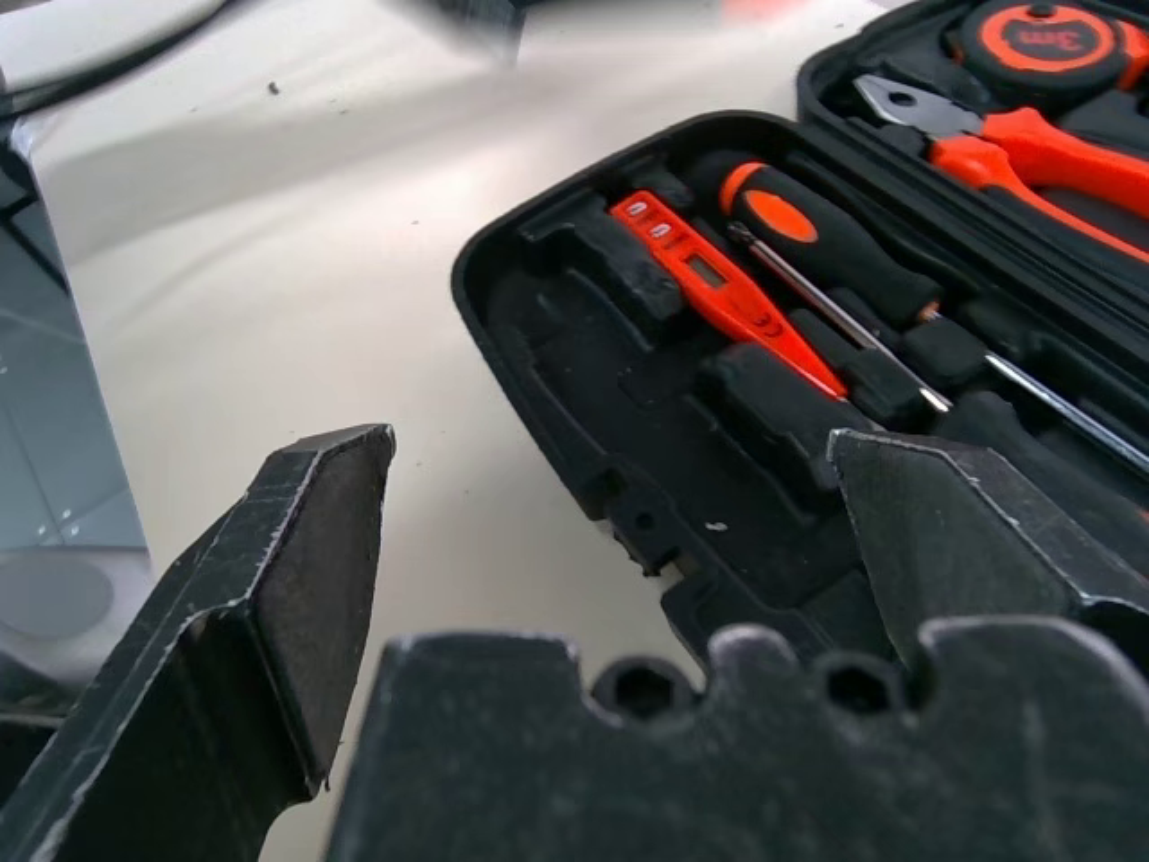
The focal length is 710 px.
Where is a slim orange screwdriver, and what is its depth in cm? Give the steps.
Location: (720, 286)
Edge pixels: (707, 321), (749, 279)
Size in the image = sqrt((749 - 707)^2 + (321 - 279)^2) = 59 px
Real size ≈ 1.9 cm
Depth = focal length * real size / size in the image = 710 * 1.9 / 59 = 22.9 cm
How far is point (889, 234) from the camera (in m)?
0.23
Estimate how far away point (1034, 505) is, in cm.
6.8
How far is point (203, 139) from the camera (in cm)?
33.6
